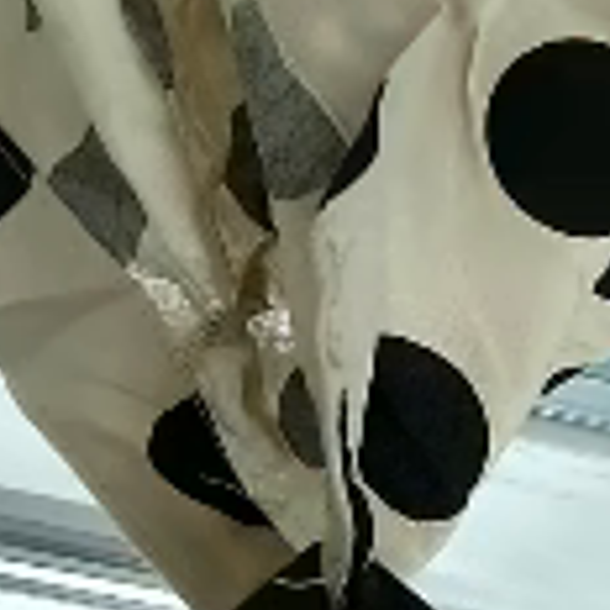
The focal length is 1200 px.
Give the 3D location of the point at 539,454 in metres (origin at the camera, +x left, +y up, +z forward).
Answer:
(-0.073, -0.046, 0.370)

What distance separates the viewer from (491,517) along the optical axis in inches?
15.05

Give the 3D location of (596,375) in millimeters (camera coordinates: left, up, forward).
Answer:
(-87, -21, 356)

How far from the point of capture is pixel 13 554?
39.7 cm

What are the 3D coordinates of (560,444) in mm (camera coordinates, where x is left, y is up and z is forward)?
(-79, -43, 368)

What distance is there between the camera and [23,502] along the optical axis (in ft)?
1.265

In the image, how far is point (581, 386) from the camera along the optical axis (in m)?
0.358

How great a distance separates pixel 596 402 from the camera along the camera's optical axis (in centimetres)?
36.0

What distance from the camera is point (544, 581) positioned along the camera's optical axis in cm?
39.5

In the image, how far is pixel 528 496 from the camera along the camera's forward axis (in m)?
0.378

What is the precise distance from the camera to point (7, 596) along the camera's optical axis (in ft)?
1.328

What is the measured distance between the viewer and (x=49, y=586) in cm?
40.2

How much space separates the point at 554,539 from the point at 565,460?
3.2 centimetres
